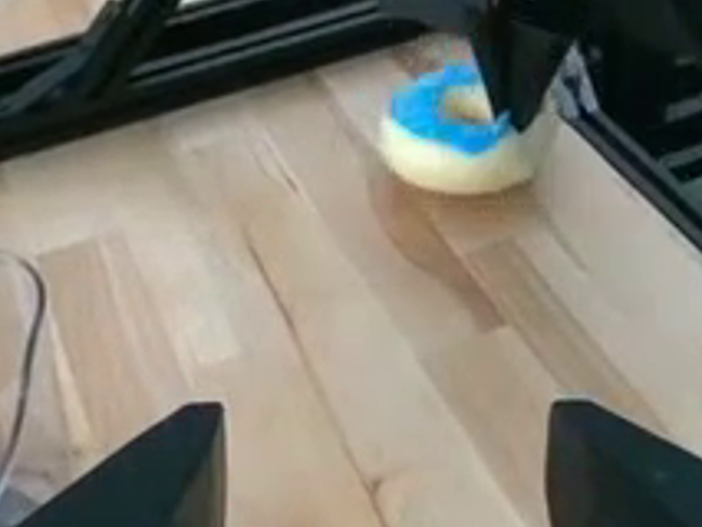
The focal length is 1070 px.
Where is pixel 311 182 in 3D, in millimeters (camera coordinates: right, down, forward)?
(-21, -40, 531)

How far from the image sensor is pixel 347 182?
0.530m

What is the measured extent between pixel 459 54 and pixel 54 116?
0.748 ft

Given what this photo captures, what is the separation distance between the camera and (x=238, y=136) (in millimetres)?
562

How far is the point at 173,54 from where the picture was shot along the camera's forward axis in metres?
0.611

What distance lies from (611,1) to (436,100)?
0.139m

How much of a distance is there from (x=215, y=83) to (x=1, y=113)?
0.381 feet

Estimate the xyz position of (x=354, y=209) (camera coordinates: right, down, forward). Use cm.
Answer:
(0.1, -2.6, 51.5)

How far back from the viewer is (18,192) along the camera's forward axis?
537mm

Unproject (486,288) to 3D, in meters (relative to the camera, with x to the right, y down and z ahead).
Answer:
(0.058, 0.011, 0.473)

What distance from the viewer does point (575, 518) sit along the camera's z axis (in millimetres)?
98

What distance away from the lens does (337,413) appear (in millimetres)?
425

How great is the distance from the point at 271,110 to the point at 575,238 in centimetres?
18.4

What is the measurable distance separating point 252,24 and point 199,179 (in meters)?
0.137

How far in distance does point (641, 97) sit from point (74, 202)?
1.259 ft

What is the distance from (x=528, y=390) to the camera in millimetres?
429

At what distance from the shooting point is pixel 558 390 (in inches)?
16.88

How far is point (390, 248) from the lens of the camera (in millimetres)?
494
